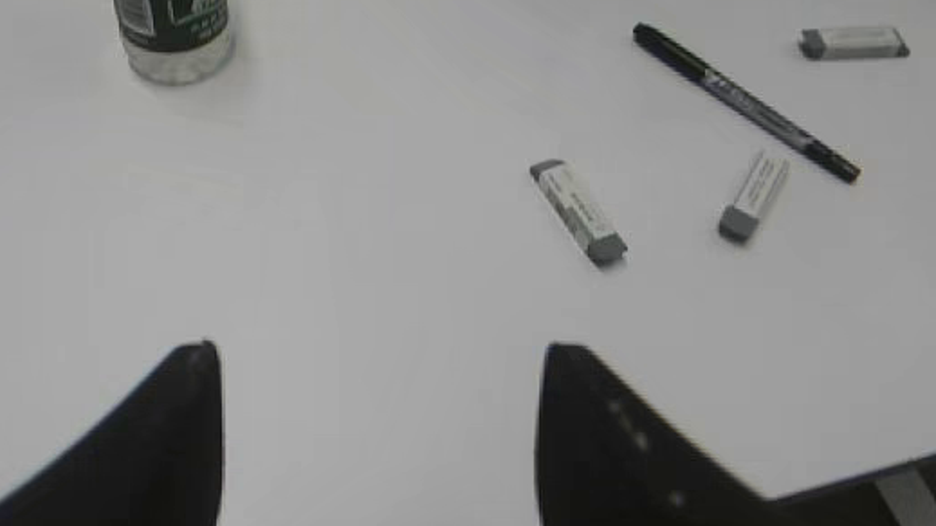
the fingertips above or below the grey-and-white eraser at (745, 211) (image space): below
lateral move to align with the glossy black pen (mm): right 179
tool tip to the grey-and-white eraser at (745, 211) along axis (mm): 290
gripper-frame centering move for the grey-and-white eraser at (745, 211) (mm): right 180; down 97
